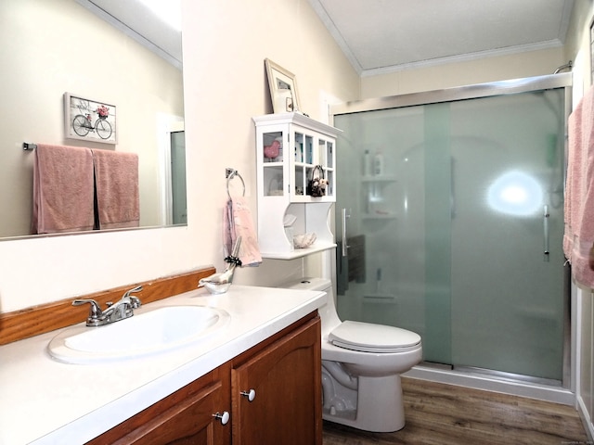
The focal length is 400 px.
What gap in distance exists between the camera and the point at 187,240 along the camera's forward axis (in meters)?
1.49

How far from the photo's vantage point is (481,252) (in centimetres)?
250

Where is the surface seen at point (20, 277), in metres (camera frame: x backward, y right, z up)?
(-0.96, -0.67, -0.13)

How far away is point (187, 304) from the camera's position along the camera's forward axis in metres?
1.24

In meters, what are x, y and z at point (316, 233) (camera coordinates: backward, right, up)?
(-2.34, 0.12, -0.06)

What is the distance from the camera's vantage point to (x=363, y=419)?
2.01 metres

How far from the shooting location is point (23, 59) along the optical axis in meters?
0.96

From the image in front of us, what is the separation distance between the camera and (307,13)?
8.04 feet

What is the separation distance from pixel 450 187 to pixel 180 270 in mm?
1843

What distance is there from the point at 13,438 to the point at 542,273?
8.54 ft

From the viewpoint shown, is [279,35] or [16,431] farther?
[279,35]

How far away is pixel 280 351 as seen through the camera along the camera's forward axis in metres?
1.08

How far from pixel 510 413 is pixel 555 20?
8.27 ft

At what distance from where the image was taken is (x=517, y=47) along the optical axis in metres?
3.09

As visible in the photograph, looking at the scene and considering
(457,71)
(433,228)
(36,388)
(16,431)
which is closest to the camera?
(16,431)

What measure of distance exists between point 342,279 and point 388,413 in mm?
1093

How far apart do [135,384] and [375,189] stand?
2.36 m

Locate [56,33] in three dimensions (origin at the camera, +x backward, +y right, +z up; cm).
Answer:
(-103, -63, 49)

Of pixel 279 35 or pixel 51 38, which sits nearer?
pixel 51 38

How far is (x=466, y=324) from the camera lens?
8.41 ft

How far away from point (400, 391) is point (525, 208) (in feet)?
4.35

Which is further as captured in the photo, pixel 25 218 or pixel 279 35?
pixel 279 35

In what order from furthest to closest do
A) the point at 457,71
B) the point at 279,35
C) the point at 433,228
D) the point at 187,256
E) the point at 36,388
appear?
1. the point at 457,71
2. the point at 433,228
3. the point at 279,35
4. the point at 187,256
5. the point at 36,388
